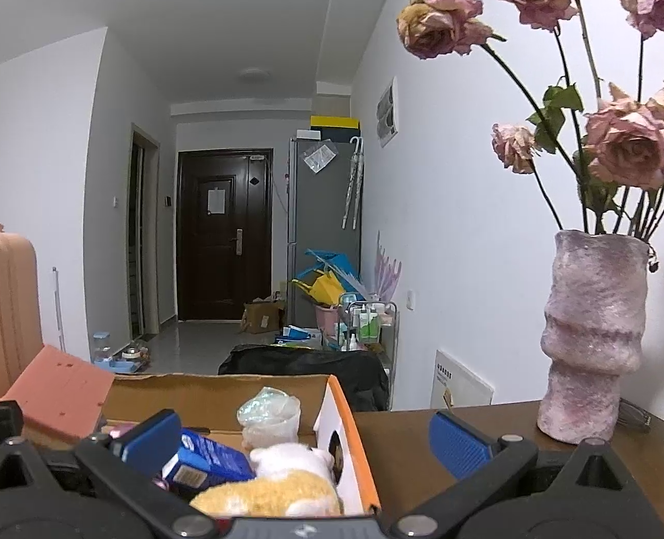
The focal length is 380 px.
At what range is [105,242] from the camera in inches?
104.25

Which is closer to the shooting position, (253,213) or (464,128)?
(464,128)

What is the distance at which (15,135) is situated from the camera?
2.07 m

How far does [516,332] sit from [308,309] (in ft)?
7.04

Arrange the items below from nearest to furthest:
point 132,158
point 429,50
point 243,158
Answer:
1. point 429,50
2. point 132,158
3. point 243,158

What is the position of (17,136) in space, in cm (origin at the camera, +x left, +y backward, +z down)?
(235.3, -207.9, -115.0)

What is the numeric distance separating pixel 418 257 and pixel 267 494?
1540 mm

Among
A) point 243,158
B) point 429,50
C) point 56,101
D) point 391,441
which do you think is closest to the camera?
point 429,50

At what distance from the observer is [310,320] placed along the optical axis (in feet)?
9.60

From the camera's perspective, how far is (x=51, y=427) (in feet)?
0.60

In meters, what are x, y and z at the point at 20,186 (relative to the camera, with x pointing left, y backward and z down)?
(2.277, -2.118, -0.726)

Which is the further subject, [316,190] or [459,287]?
[316,190]

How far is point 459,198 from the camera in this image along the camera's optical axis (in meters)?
1.25

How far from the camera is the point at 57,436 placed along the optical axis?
0.603 feet

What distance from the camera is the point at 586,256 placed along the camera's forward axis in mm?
345

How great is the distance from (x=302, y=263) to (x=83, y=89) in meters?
2.19

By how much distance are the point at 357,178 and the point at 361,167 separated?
9.5 centimetres

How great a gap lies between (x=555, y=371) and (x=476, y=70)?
100.5cm

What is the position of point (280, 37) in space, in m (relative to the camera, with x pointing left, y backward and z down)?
(0.389, -2.766, -1.965)

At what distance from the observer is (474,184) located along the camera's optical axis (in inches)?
44.40

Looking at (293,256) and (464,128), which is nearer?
(464,128)

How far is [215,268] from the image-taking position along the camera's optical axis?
452.9 centimetres

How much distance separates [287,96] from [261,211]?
1436 millimetres
